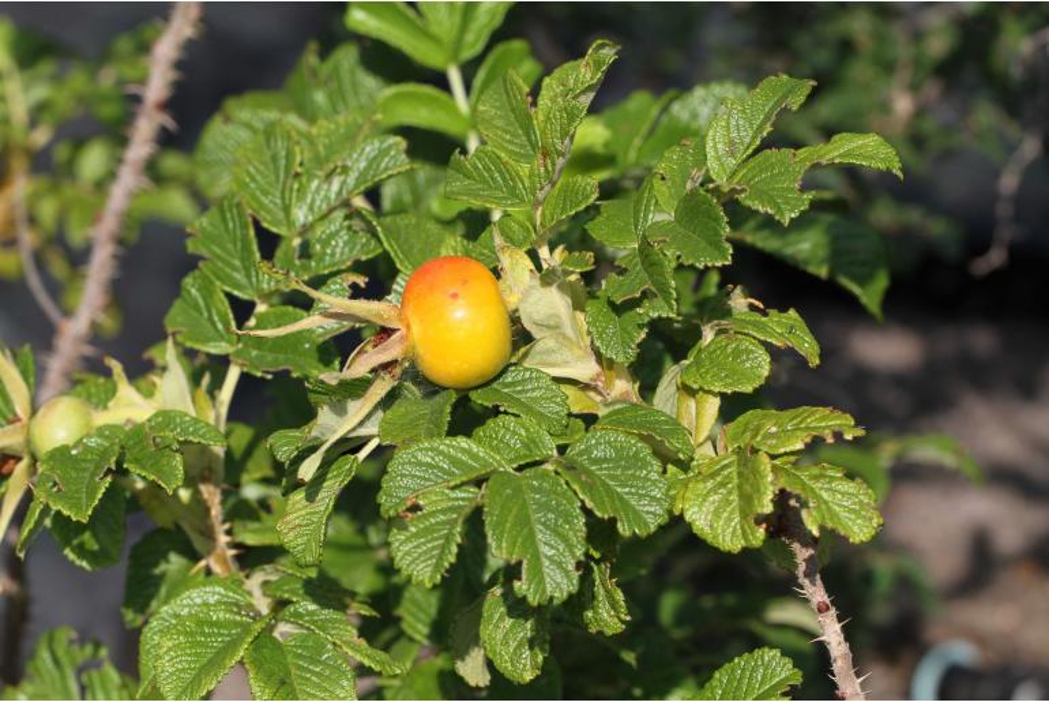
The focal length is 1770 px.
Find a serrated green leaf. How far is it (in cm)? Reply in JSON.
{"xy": [830, 254], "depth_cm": 37.9}
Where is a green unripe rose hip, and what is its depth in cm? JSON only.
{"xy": [59, 424], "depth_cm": 33.3}
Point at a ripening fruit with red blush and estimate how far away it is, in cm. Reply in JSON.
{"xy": [455, 322], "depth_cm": 29.3}
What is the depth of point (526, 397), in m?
0.301
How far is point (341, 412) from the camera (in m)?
0.304
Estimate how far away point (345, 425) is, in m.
0.300
